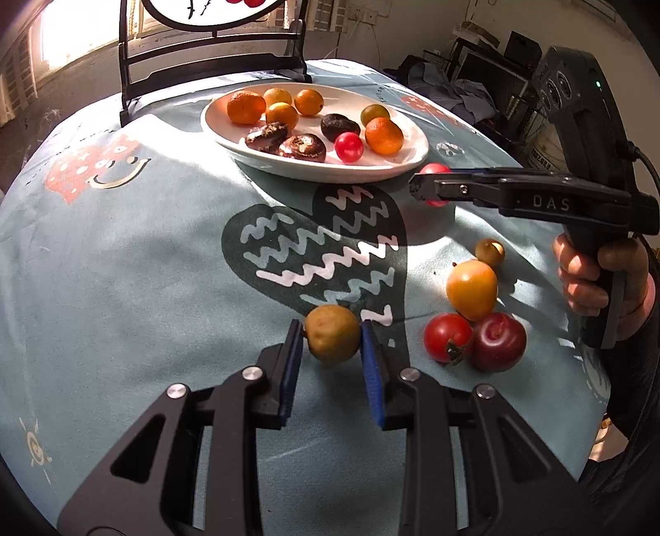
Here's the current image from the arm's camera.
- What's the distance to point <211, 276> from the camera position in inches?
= 5.8
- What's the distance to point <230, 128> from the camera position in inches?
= 9.3
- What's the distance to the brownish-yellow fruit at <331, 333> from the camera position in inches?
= 4.3
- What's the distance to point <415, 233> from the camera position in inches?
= 8.0
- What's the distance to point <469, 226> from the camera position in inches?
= 8.6
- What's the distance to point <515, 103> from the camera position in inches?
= 34.2
